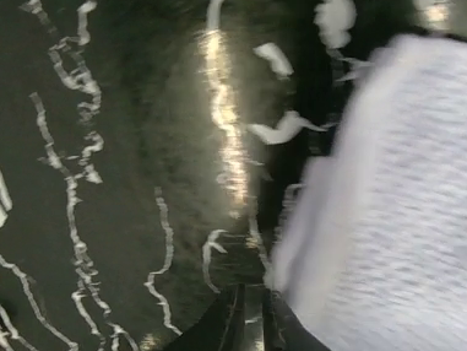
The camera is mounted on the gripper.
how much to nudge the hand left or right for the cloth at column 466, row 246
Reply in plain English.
63 mm right, roughly.
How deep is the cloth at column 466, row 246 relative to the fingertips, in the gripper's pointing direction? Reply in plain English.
Estimated 8 mm.
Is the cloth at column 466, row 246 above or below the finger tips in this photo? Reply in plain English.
In the photo, the cloth at column 466, row 246 is above the finger tips.
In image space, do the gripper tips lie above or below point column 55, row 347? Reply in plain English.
The gripper tips appear above point column 55, row 347 in the image.
